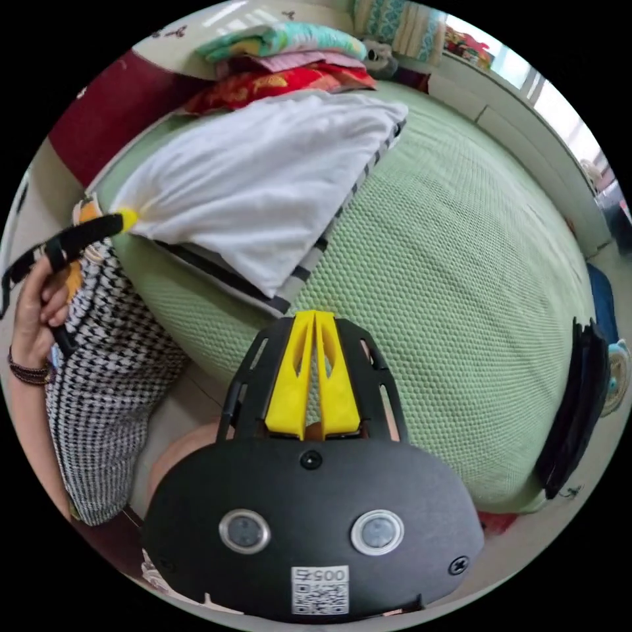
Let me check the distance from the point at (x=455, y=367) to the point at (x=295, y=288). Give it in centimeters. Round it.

~18 centimeters

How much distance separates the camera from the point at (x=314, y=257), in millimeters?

~163 millimeters

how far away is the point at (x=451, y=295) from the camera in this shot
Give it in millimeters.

~170 millimeters

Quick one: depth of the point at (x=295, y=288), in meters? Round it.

~0.16 meters

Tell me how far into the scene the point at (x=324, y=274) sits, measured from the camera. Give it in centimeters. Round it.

~17 centimeters

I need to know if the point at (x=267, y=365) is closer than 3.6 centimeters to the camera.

no

